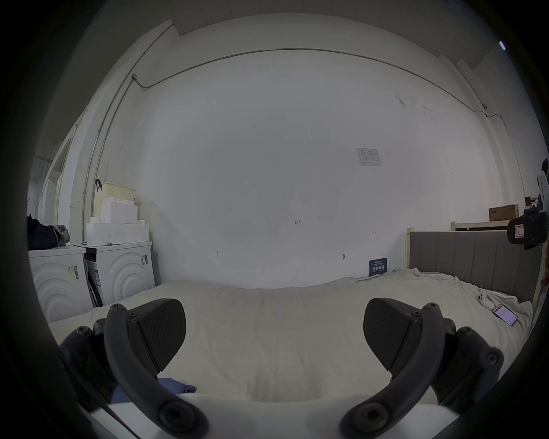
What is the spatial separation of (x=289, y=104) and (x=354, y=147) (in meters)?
0.693

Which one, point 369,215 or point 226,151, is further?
point 226,151

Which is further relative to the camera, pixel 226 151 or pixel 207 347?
pixel 226 151

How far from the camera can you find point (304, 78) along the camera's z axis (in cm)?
122.7

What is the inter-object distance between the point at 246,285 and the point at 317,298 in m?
0.562

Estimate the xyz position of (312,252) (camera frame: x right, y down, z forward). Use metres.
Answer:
(0.270, 0.234, 1.141)

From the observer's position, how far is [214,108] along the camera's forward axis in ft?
4.095

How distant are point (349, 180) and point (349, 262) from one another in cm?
63.2

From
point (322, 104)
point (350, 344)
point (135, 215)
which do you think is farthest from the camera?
point (322, 104)

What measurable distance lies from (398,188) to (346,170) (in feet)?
1.696

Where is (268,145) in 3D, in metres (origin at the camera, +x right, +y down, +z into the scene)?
(-0.049, -0.589, 1.203)

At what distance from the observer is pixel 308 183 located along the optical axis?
3.847ft

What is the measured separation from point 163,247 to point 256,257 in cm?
87.4

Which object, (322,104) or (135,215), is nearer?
(135,215)

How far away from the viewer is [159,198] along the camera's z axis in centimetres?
124.8

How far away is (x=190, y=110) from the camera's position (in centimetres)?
126.5

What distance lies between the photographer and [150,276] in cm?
103.7

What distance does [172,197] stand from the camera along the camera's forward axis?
1.237 meters

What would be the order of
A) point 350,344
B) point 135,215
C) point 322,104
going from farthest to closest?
point 322,104, point 135,215, point 350,344

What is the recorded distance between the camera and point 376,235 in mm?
1120

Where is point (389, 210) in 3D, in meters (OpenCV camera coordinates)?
(0.947, -0.081, 1.123)

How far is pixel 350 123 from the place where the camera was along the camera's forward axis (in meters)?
1.179

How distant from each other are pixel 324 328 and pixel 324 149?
1.206 meters
